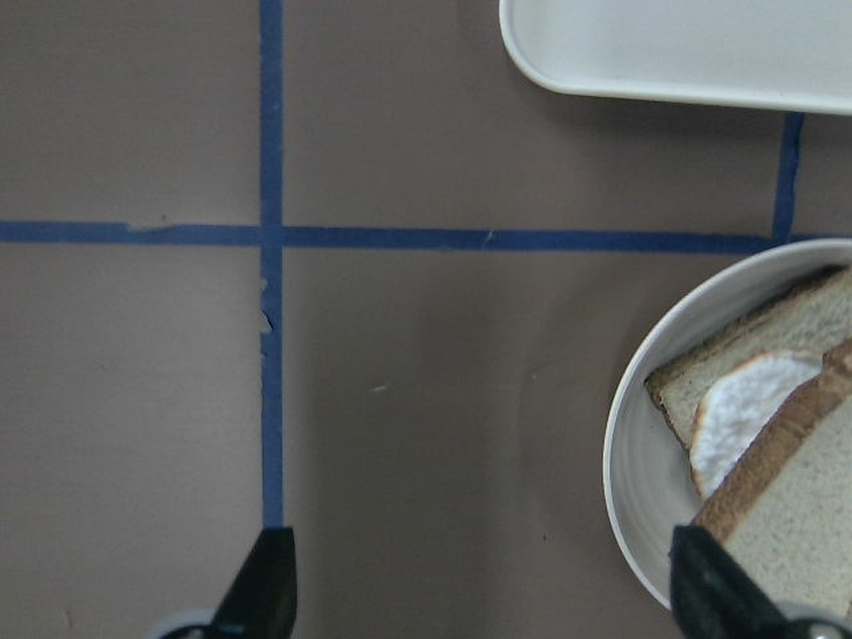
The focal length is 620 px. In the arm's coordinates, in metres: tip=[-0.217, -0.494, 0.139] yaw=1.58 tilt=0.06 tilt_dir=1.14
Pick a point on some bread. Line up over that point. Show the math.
Bread: pixel (779, 513)
Where the gripper would land: (442, 401)
Offset right in the picture ≈ 0.139 m
Offset up in the picture ≈ -0.040 m
Picture right, in the arm's axes = (cos(yaw), sin(yaw)) = (cos(1.58), sin(1.58)) = (-0.009, 1.000)
Picture up, in the arm's axes = (-sin(yaw), cos(yaw)) = (-1.000, -0.009)
Move = offset right × picture right + offset up × picture up = 0.139 × (-0.009, 1.000) + (-0.040) × (-1.000, -0.009) = (0.039, 0.139) m
Goal = tip + move = (-0.217, -0.494) + (0.039, 0.139) = (-0.178, -0.355) m
Distance to move = √(0.039² + 0.139²) = 0.144 m
Lined up to begin with (within 0.02 m)? 0.144 ≥ 0.02, so no
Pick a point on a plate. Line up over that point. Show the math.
Plate: pixel (648, 491)
Where the gripper would land: (442, 401)
Offset right in the picture ≈ 0.101 m
Offset up in the picture ≈ -0.048 m
Picture right, in the arm's axes = (cos(yaw), sin(yaw)) = (cos(1.58), sin(1.58)) = (-0.009, 1.000)
Picture up, in the arm's axes = (-sin(yaw), cos(yaw)) = (-1.000, -0.009)
Move = offset right × picture right + offset up × picture up = 0.101 × (-0.009, 1.000) + (-0.048) × (-1.000, -0.009) = (0.047, 0.101) m
Goal = tip + move = (-0.217, -0.494) + (0.047, 0.101) = (-0.170, -0.393) m
Distance to move = √(0.047² + 0.101²) = 0.111 m
Lined up to begin with (within 0.02 m)? 0.111 ≥ 0.02, so no
